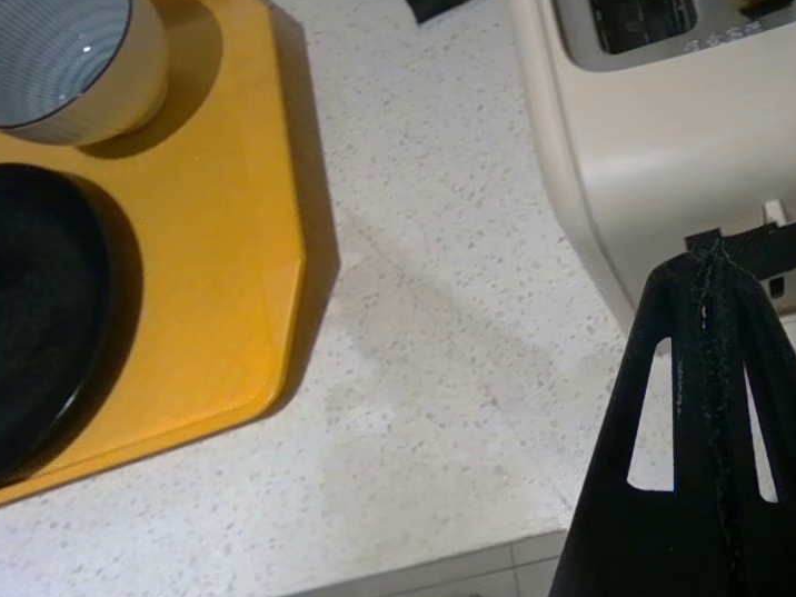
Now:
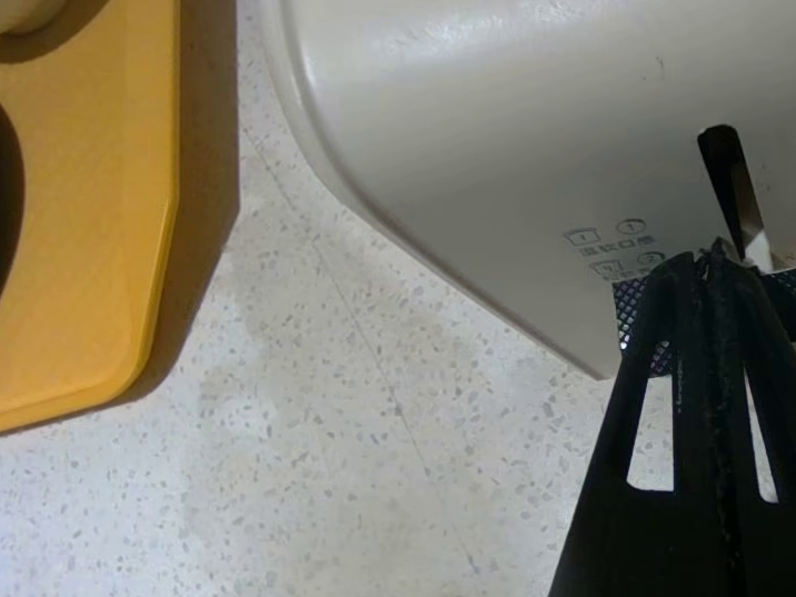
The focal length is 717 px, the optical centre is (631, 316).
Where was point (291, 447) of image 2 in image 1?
[410, 438]
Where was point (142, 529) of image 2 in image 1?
[288, 515]
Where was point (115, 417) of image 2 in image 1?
[251, 432]
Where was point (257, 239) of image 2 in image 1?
[360, 286]
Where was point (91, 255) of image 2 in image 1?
[213, 308]
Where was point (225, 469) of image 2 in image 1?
[355, 461]
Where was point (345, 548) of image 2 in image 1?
[463, 506]
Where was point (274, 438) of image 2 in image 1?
[394, 433]
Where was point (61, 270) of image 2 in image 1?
[186, 322]
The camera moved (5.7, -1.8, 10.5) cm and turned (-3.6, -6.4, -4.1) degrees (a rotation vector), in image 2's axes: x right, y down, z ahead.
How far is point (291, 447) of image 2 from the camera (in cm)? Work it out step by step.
Same point in image 1: (410, 438)
Lens distortion: small
Without the rotation = (410, 438) rotated by (3.6, 6.4, 4.1) degrees = (490, 377)
Parallax in x = 490 - 291 = 199 px
Pixels from centre = 490 - 631 = -141 px
Depth = (focal length × move right - pixels from centre × move ahead) / parallax = (717 × 5.7 - (-141) × 10.5) / 199 = (4086.9 - (-1480.5)) / 199 = 5567.4 / 199 = 28.0 cm
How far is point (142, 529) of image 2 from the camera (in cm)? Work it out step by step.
Same point in image 1: (288, 515)
Lens distortion: small
Without the rotation = (288, 515) rotated by (3.6, 6.4, 4.1) degrees = (375, 439)
Parallax in x = 375 - 142 = 233 px
Pixels from centre = 375 - 631 = -256 px
Depth = (focal length × move right - pixels from centre × move ahead) / parallax = (717 × 5.7 - (-256) × 10.5) / 233 = (4086.9 - (-2688)) / 233 = 6774.9 / 233 = 29.1 cm
